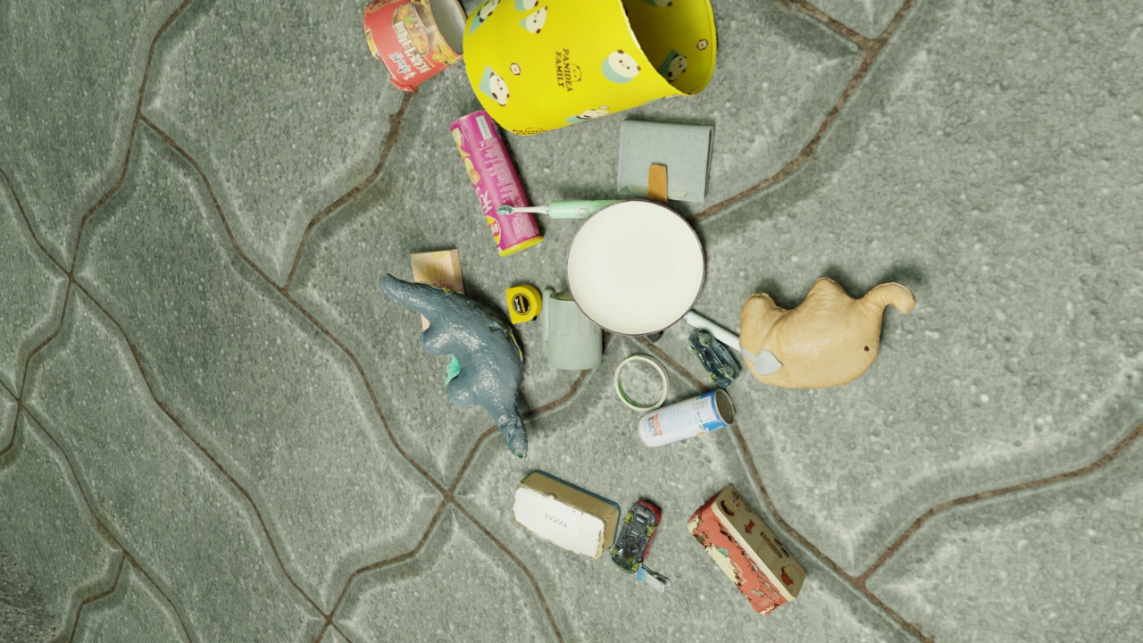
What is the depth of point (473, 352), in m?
1.244
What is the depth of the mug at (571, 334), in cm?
123.1
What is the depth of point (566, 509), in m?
1.291
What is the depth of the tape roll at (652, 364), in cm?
122.1
